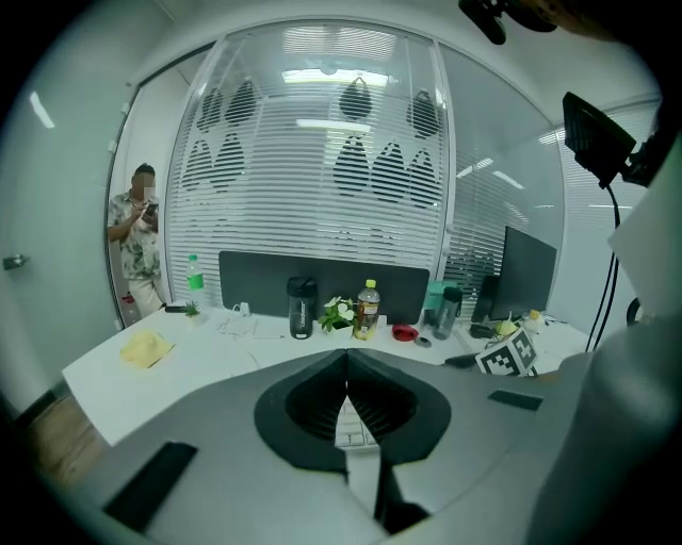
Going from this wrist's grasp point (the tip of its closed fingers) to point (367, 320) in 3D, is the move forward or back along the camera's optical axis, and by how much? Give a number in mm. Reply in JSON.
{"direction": "forward", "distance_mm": 379}

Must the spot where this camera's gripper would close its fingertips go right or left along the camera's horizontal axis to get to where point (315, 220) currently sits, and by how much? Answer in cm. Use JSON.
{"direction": "left", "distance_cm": 10.3}

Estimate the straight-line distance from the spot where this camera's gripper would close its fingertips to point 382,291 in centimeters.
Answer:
47.0

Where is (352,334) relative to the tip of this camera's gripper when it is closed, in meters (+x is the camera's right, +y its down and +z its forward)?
(0.027, 0.164, 0.422)

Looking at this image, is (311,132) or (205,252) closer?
(311,132)

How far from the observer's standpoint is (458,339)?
1.703 feet

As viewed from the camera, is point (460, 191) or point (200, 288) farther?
point (460, 191)

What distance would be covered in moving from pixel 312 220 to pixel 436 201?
494 mm

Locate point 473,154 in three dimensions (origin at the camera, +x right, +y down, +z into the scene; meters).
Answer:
(0.589, -0.526, 0.501)

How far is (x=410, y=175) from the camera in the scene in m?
0.542

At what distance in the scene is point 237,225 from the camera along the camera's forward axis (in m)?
0.542

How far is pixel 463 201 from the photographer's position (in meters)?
0.555

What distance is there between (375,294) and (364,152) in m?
0.522

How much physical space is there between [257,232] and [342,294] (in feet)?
1.287

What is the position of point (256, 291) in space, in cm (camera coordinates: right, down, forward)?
(-31.1, 7.0, 54.0)

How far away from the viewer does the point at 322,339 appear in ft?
1.634

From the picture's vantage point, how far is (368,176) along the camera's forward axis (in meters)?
0.543

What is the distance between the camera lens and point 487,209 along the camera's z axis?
0.561 metres

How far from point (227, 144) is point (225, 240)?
405 millimetres

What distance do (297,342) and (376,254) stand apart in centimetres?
41.2

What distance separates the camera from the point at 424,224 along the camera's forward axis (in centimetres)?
58.0

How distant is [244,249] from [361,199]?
482 millimetres

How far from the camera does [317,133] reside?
496 mm

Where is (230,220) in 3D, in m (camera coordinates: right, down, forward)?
(-0.432, -0.199, 0.537)
